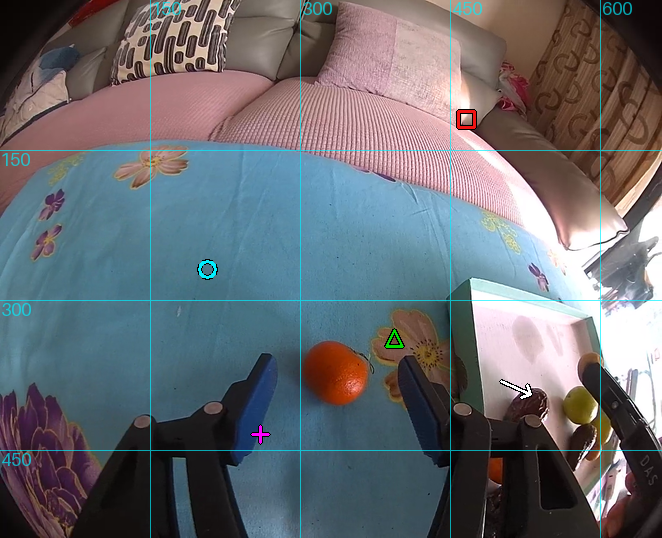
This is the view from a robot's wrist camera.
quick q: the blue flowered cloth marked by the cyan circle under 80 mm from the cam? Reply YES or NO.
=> NO
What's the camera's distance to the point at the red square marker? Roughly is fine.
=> 633 mm
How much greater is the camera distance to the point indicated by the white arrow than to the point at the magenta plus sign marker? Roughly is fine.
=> 24 mm
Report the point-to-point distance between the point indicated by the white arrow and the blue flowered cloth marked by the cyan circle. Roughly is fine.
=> 250 mm
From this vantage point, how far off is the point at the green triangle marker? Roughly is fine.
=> 167 mm
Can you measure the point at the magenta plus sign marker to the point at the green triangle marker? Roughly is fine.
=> 105 mm
